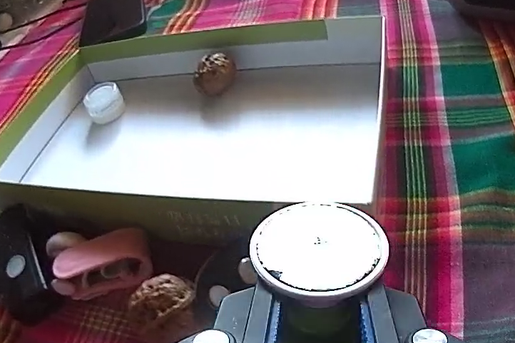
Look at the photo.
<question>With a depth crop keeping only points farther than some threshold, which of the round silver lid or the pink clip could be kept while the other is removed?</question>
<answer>the pink clip</answer>
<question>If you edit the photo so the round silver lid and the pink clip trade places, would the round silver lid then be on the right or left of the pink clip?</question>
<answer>left</answer>
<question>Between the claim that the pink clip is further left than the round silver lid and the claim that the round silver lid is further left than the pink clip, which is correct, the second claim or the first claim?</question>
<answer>the first claim</answer>
